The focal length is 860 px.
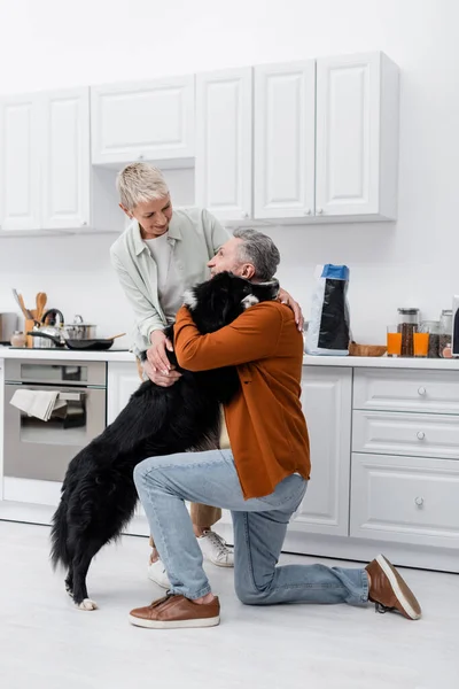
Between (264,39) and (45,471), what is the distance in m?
2.37

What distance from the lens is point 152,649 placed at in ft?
8.39

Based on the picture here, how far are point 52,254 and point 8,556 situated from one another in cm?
187

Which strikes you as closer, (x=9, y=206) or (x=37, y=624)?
(x=37, y=624)

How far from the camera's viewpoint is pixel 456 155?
13.0ft

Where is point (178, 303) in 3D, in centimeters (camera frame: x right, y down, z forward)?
(-19, -15, 316)

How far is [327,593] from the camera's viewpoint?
289 centimetres

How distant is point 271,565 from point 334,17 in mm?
2675

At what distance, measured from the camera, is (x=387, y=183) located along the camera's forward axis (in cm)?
390

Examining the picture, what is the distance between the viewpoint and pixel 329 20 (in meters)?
4.17

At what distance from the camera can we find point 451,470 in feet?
11.1

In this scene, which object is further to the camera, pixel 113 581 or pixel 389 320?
pixel 389 320

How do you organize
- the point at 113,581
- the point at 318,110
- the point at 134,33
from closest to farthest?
the point at 113,581 < the point at 318,110 < the point at 134,33

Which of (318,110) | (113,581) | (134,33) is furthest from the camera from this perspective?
(134,33)

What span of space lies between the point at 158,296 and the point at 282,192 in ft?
3.51

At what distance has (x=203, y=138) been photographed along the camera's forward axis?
4.07 meters

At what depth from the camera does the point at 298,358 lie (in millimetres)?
2713

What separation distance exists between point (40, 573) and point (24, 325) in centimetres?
187

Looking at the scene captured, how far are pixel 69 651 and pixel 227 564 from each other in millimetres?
989

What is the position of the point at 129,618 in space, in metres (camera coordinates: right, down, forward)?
(-0.32, 0.88, 2.79)

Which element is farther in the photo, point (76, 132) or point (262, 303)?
point (76, 132)

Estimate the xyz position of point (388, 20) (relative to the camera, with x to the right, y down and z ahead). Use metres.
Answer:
(0.75, -1.52, 4.07)

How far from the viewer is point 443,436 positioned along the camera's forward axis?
3395 mm
